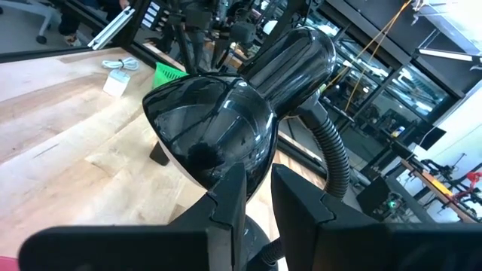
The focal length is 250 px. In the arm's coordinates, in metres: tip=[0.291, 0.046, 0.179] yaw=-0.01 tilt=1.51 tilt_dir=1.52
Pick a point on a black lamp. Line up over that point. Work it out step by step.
Black lamp: at (225, 129)
Where the gripper would land: below the picture
Gap right in the picture ≈ -0.012 m
Gap up in the picture ≈ 0.081 m
Picture right, in the arm's axes = (cos(yaw), sin(yaw)) = (cos(-0.01), sin(-0.01)) = (1.000, -0.010)
Picture up, in the arm's axes = (-sin(yaw), cos(yaw)) = (0.010, 1.000)
Move = gap right * picture right + gap up * picture up = -0.012 * (1.000, -0.010) + 0.081 * (0.010, 1.000) = (-0.011, 0.081) m
Target = tip + move = (0.291, 0.046) + (-0.011, 0.081) = (0.280, 0.127) m
Length of the move = sqrt((-0.011)^2 + 0.081^2) = 0.082 m
Already lined up (within 0.02 m)? 0.082 >= 0.02, so no
